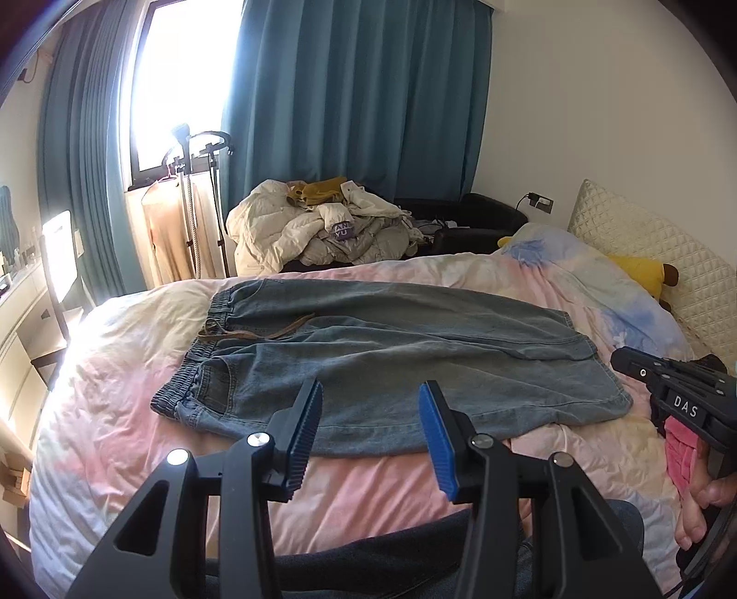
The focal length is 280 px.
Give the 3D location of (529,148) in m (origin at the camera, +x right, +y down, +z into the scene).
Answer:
(0.996, -1.032, 1.317)

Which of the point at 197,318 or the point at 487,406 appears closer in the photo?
the point at 487,406

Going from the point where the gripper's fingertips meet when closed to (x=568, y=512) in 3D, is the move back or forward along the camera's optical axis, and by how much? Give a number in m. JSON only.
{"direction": "back", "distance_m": 0.084}

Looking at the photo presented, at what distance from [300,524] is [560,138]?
188.8 cm

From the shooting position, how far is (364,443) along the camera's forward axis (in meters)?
0.38

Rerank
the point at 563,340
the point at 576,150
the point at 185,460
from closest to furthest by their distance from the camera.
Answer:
the point at 185,460 < the point at 563,340 < the point at 576,150

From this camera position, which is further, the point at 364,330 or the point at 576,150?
the point at 576,150

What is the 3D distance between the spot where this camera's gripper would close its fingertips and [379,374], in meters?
0.37

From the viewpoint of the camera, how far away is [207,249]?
1.41m

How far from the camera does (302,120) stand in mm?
1280

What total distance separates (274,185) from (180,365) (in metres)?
1.20

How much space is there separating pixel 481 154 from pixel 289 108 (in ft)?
4.51

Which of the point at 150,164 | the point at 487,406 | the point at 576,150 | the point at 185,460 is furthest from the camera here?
the point at 150,164

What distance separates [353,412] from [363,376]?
0.07m

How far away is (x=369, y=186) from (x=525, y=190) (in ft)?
3.29

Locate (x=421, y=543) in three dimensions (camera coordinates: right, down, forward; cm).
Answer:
(6.4, 27.5, 25.2)

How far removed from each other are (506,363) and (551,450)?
236 millimetres

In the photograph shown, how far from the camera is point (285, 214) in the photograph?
4.027 ft

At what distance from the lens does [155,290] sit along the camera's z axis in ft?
1.94

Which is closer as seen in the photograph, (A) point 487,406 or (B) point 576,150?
(A) point 487,406

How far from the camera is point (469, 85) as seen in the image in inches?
54.85

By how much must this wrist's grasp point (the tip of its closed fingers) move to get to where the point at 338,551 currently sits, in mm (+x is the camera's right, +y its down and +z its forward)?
(-33, 228, 99)

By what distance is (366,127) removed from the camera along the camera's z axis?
1.40 metres

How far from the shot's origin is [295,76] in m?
1.08

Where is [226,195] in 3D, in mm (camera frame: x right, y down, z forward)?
(-788, -663, 1333)

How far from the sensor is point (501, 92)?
1336mm

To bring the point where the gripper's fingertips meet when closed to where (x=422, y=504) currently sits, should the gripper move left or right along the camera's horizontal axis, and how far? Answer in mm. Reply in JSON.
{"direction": "right", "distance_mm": 74}
